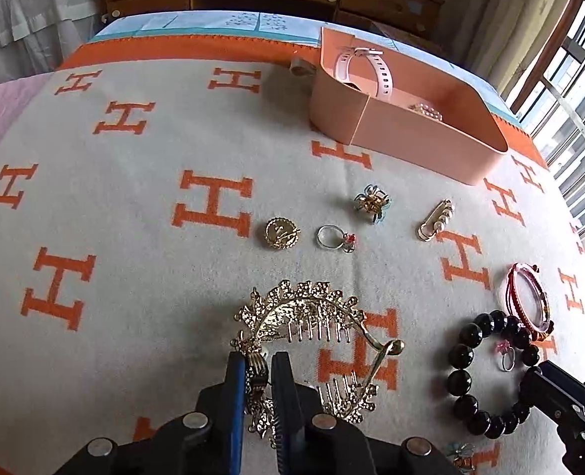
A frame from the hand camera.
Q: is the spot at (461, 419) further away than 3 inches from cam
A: yes
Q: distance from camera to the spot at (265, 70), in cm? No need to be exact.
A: approx. 27 centimetres
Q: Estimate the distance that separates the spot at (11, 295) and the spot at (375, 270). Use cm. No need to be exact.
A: approx. 22 centimetres
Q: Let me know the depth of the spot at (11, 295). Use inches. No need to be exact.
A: approx. 5 inches
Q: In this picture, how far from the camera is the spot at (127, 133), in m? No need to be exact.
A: approx. 0.20 metres
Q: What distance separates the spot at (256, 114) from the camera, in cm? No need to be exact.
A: approx. 23 centimetres
